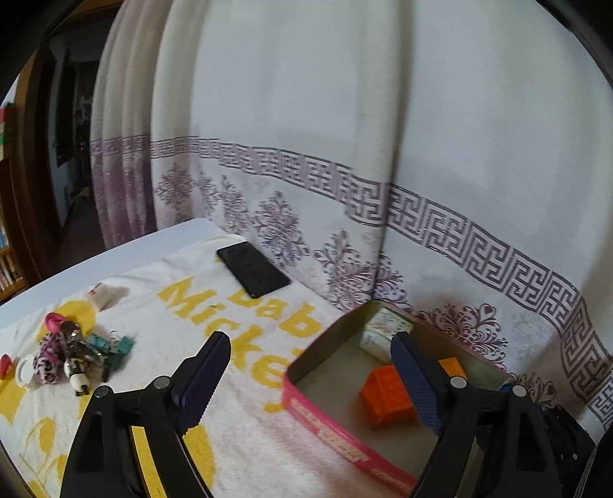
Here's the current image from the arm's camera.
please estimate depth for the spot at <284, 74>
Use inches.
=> Around 9.8 in.
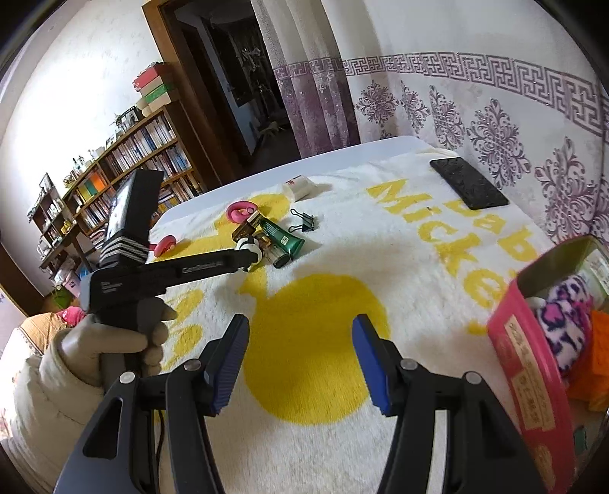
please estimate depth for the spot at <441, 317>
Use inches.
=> Around 6.7 in.
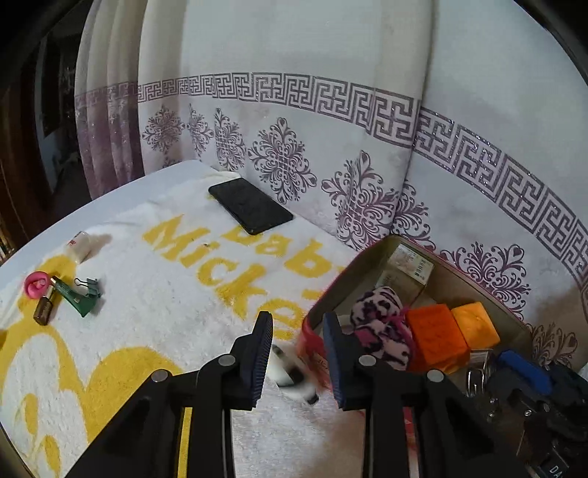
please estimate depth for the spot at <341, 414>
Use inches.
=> Around 6.1 in.
